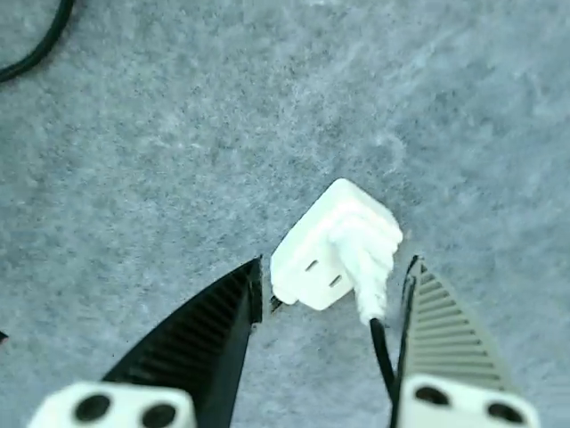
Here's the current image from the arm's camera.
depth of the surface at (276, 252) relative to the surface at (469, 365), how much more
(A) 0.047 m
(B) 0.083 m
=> (B)
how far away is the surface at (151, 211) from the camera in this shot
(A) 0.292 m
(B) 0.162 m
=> (B)
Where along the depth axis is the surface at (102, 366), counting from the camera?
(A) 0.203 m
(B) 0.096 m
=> (A)
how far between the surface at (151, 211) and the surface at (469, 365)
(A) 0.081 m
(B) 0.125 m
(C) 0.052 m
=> (B)
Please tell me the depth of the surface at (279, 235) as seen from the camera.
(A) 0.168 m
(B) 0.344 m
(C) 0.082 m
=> (A)
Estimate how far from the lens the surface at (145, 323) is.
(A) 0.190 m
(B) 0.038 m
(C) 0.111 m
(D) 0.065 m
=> (A)
